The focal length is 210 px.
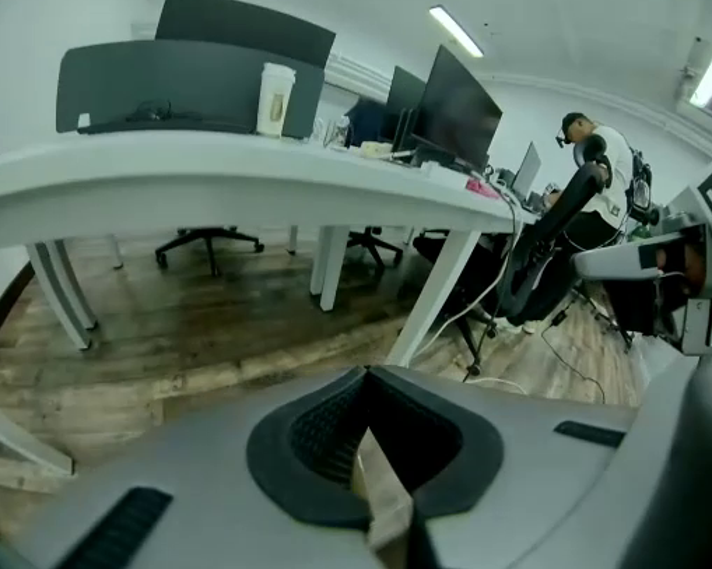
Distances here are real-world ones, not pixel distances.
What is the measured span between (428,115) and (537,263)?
28.22 inches

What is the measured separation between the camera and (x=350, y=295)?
4.017 ft

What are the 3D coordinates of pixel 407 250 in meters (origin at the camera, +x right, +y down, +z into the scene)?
(0.496, -0.319, 1.961)

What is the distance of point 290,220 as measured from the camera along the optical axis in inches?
7.57

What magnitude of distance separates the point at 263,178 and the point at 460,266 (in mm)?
451

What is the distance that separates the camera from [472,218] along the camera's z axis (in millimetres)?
353

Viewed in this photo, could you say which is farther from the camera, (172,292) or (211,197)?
(172,292)

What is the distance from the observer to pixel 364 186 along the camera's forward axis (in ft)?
0.597

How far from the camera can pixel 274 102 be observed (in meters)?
0.399

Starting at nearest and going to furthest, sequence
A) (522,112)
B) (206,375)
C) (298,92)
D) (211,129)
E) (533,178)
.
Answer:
(211,129), (298,92), (206,375), (533,178), (522,112)

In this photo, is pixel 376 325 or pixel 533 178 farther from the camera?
pixel 533 178

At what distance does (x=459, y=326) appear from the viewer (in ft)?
3.388

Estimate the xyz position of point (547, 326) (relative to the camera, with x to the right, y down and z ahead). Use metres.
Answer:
(1.633, 0.394, 1.426)

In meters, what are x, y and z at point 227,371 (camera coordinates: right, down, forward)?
(-0.469, 0.324, 0.686)

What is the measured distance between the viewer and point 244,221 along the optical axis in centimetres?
16.9

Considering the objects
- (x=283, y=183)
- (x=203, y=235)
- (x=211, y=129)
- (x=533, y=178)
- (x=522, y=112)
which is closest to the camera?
(x=283, y=183)

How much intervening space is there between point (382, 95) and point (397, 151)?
11.329 feet

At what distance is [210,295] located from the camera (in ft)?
3.083

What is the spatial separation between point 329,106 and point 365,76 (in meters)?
0.824

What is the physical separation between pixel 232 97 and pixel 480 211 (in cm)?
69.2

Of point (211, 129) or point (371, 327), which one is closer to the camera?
point (211, 129)

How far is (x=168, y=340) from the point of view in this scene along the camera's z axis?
2.246ft

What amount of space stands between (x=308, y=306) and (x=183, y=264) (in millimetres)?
799
